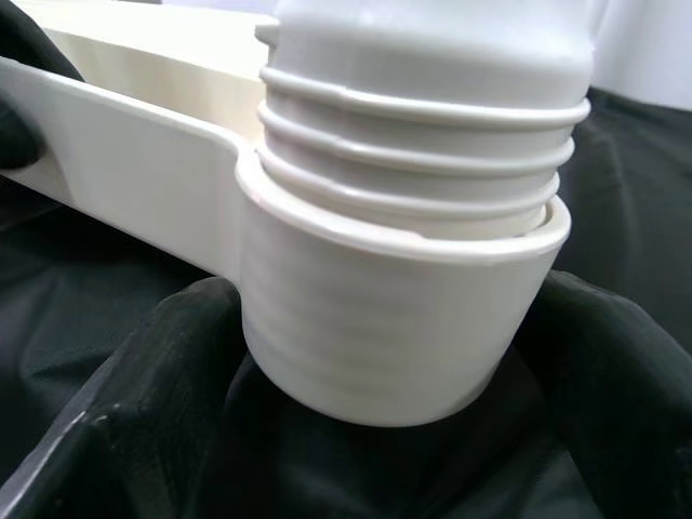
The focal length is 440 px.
Compare point <66, 361> with point <112, 416>: which one is closer to the camera? Tell me briefly.
Comparing point <66, 361> and point <112, 416>, the smaller distance from the camera belongs to point <112, 416>.
how far apart point <366, 185> and point <464, 38>
I need it in millimeters. Tell me briefly.
The real-world distance between point <366, 185> and point <464, 38> is approximately 21 mm.
Range to point <297, 56> in millimeters? Tell me briefly.
From the lens, point <297, 56> is about 58 mm away.
Report the point-to-point distance between point <607, 385> and point <297, 56>. I need it in millimeters. Tell me briefly.
The segment joining point <607, 385> and point <297, 56> has a length of 65 mm.
Please tell me the depth of point <366, 185> as seen from the camera. I need it in millimeters. Tell me briefly.
Point <366, 185> is at a depth of 57 mm.
